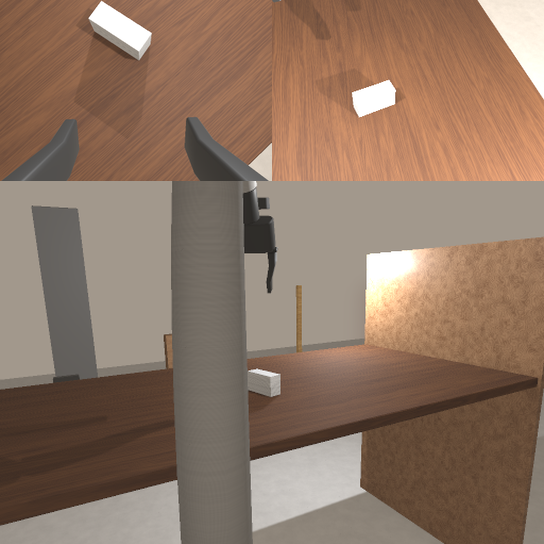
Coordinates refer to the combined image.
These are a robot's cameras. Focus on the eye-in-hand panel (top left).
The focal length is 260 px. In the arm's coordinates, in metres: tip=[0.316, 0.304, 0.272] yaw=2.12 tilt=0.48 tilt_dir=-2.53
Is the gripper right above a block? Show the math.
Block: at (120, 30)
Going straight down, the gripper lands at: (137, 130)
Gap right in the image ≈ -0.024 m
Gap up in the image ≈ 0.165 m
Image right, in the arm's axes = (cos(yaw), sin(yaw)) = (cos(2.12), sin(2.12)) = (-0.522, 0.853)
Image up, in the arm's axes = (-sin(yaw), cos(yaw)) = (-0.853, -0.522)
Move = gap right * image right + gap up * image up = -0.024 * (-0.522, 0.853) + 0.165 * (-0.853, -0.522) = (-0.128, -0.107) m
Goal = tip + move = (0.316, 0.304) + (-0.128, -0.107) = (0.188, 0.197) m
Length of the move = sqrt((-0.128)^2 + (-0.107)^2) = 0.167 m
Lined up (within 0.02 m)? 0.167 >= 0.02, so no
